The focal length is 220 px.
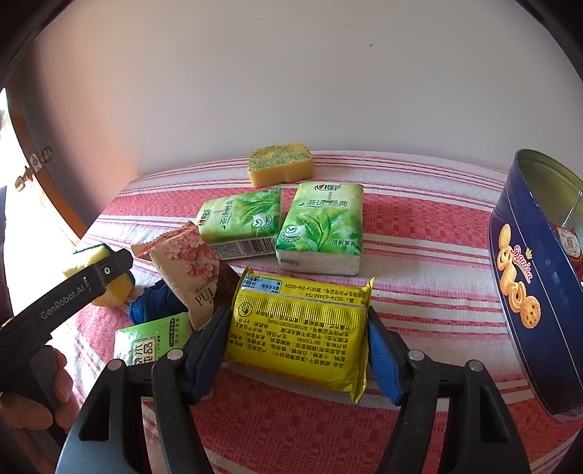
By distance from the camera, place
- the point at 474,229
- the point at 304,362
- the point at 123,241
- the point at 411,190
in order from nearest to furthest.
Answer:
the point at 304,362 < the point at 474,229 < the point at 411,190 < the point at 123,241

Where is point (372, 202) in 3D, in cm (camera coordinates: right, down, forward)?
(6.9, -4.3, 18.4)

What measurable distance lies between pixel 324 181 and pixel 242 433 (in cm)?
21.9

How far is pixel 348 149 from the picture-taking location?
0.261m

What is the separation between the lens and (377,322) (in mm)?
95

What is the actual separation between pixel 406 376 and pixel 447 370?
0.74 inches

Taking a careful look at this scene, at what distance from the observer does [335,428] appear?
8.4cm

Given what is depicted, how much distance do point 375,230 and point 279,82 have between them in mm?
207

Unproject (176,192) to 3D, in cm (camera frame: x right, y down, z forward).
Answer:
(-15.6, -7.8, 26.5)

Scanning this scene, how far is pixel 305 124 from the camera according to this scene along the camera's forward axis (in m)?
0.249

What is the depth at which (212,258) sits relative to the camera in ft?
0.428

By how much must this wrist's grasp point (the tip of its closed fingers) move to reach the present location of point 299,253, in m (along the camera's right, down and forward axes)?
(0.003, -0.035, 0.003)

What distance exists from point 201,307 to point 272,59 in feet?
0.868

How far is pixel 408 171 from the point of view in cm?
20.7

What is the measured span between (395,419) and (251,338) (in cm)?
8.5

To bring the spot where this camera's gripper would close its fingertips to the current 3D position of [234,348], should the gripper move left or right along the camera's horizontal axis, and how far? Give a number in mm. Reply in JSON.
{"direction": "left", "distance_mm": 29}

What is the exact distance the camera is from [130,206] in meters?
0.281

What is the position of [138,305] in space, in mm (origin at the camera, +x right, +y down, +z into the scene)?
(-104, 36, 122)

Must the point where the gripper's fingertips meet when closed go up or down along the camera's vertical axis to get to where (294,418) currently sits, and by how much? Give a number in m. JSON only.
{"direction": "down", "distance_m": 0.048}

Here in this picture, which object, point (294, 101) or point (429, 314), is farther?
point (294, 101)

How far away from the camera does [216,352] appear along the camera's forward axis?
0.286 feet

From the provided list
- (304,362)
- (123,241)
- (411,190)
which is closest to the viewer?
(304,362)

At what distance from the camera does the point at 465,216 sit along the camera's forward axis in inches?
6.11

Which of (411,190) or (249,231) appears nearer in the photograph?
(249,231)

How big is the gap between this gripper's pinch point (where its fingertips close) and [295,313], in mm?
29

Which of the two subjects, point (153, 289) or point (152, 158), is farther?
point (152, 158)

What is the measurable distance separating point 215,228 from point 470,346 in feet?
0.604
